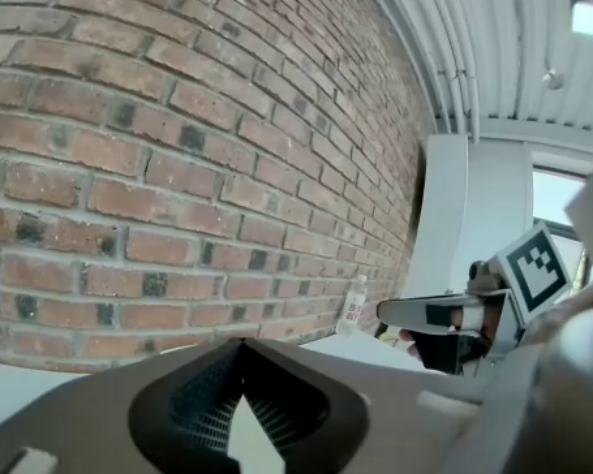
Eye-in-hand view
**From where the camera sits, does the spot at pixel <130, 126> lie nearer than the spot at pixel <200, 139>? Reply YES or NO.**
YES.

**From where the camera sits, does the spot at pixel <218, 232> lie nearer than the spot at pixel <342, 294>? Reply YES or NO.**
YES.

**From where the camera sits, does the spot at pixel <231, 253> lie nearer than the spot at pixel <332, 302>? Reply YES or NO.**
YES.

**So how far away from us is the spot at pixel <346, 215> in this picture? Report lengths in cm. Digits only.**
61.3

